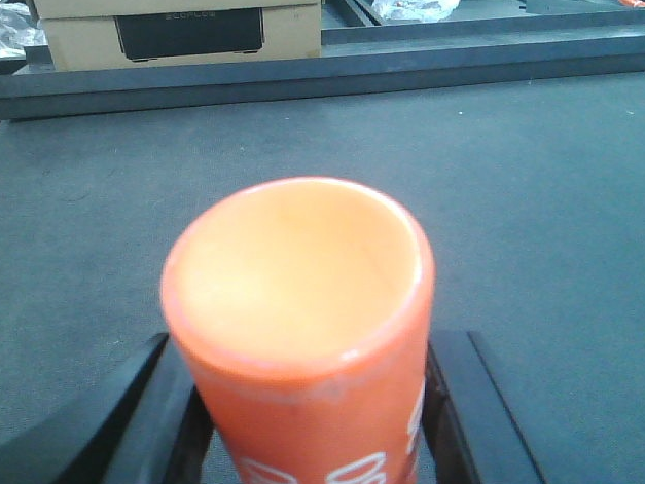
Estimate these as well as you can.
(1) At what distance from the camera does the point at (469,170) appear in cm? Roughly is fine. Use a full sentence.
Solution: From the lens, the point at (469,170) is about 76 centimeters away.
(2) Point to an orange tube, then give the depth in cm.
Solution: (302,305), 8 centimeters
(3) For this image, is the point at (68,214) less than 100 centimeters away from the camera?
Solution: yes
